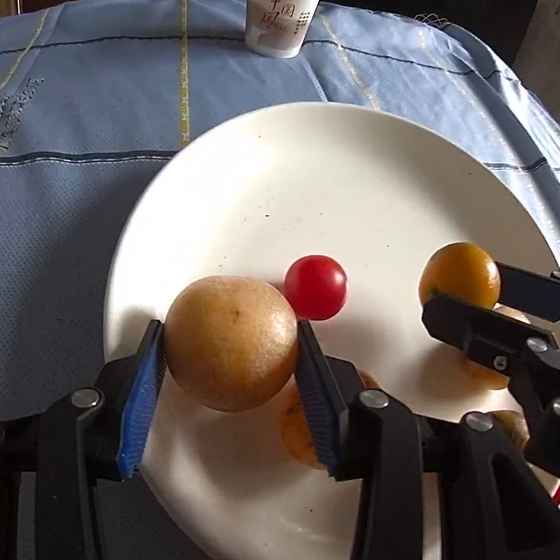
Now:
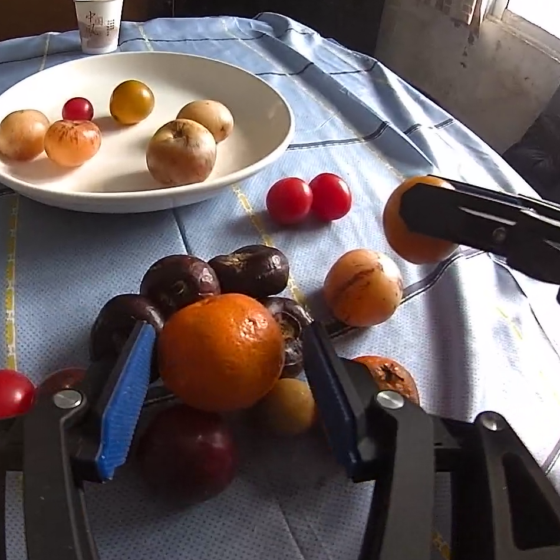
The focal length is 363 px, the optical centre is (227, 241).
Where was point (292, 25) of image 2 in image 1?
[496, 63]
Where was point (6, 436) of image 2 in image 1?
on the gripper
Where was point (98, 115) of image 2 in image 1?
hidden
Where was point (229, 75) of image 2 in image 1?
[505, 208]
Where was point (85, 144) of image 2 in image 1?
hidden
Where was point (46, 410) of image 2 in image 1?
on the gripper
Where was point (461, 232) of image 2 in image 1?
moved
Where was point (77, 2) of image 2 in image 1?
out of view
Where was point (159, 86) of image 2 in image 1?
[408, 192]
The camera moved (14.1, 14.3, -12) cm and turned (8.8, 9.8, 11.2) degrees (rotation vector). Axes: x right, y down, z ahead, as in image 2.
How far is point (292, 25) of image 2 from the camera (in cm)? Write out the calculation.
Same point in image 1: (496, 63)
Lens distortion: too large to triangulate
Depth by eye ≈ 57.0 cm
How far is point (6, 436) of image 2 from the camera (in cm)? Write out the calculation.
Same point in image 1: it moves with the camera, so can't triangulate
Depth by eye ≈ 6.5 cm
